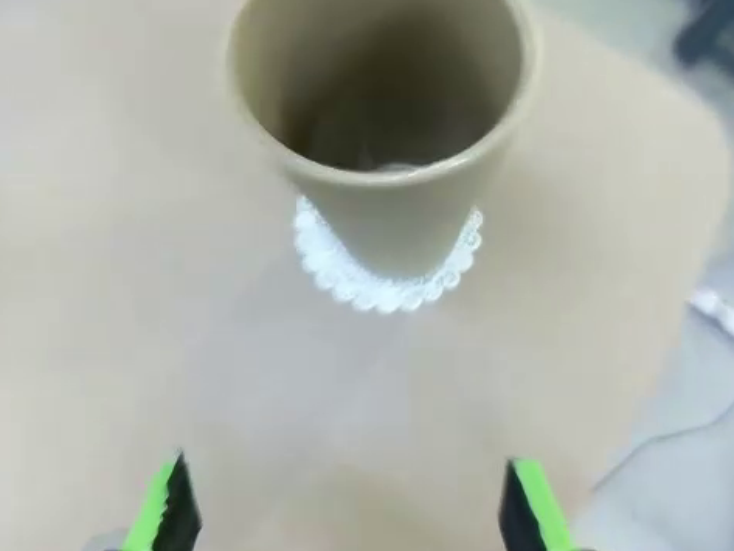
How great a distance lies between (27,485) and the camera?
0.283 m

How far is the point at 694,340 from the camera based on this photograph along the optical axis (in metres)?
1.121

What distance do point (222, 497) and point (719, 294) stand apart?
1.247 metres

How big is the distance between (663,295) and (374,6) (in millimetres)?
212

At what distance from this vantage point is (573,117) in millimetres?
302

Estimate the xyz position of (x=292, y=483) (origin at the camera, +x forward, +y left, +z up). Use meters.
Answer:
(0.274, 0.038, -0.107)

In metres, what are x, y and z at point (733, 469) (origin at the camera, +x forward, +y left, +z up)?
(1.050, -0.853, -0.427)

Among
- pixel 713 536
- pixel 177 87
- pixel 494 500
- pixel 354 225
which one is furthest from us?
pixel 713 536

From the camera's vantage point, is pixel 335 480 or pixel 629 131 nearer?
pixel 335 480

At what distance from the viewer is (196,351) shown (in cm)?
29.2

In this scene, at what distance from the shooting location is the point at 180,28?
340mm

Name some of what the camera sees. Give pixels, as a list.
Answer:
- brown cup (380,228)

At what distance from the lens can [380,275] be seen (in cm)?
27.8

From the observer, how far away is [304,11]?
0.170 metres

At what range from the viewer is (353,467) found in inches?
10.77

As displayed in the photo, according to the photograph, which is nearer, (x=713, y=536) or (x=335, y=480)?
(x=335, y=480)

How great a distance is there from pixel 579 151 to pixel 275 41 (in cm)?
19.8

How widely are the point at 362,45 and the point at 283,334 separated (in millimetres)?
153
